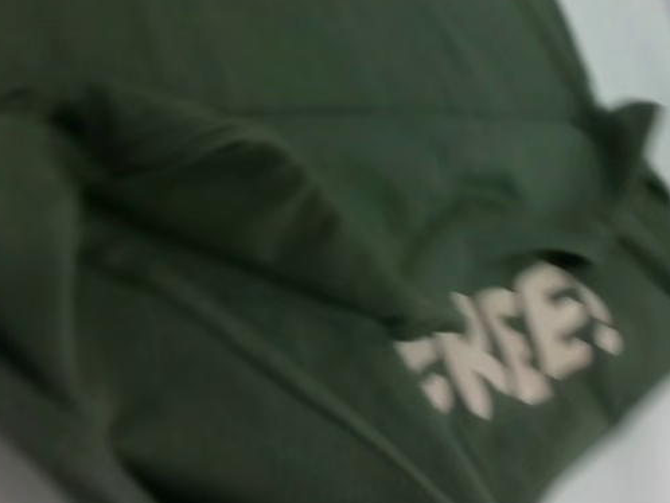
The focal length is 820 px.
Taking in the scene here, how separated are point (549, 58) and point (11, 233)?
41.3 centimetres

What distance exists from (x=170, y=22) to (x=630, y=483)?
1.046 feet

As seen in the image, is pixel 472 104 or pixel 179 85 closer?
pixel 179 85

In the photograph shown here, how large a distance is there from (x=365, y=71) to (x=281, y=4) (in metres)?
0.050

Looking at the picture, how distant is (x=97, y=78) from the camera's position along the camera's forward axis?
23.2 centimetres

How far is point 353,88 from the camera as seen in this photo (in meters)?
0.339

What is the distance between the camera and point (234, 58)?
28.5 centimetres

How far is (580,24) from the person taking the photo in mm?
600

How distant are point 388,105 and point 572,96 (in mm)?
221

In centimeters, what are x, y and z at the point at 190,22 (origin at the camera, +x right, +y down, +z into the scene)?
(-4.8, -7.6, 27.3)

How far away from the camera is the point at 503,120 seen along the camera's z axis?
43.5cm

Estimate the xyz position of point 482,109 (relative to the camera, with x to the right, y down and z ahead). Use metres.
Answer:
(0.076, -0.073, 0.422)

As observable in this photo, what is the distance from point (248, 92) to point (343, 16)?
0.087 meters

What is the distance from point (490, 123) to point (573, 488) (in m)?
0.182

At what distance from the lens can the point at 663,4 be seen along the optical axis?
2.708ft

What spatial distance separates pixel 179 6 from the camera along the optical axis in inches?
10.66

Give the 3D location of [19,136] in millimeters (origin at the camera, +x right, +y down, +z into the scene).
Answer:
(-75, -27, 196)

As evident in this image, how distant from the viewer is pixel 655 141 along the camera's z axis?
649 millimetres

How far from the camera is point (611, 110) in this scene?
56.4 centimetres

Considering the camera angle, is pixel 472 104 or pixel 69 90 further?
pixel 472 104
